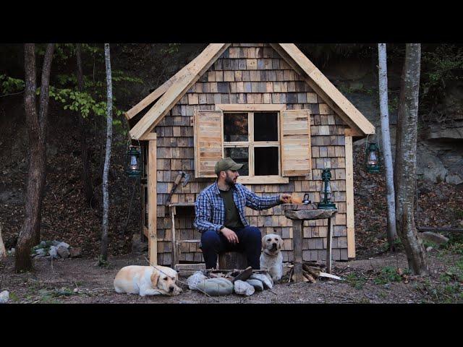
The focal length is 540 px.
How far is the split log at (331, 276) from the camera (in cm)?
643.8
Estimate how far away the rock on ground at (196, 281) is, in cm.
580.5
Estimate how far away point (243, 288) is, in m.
5.559
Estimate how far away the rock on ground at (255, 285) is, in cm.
570.3
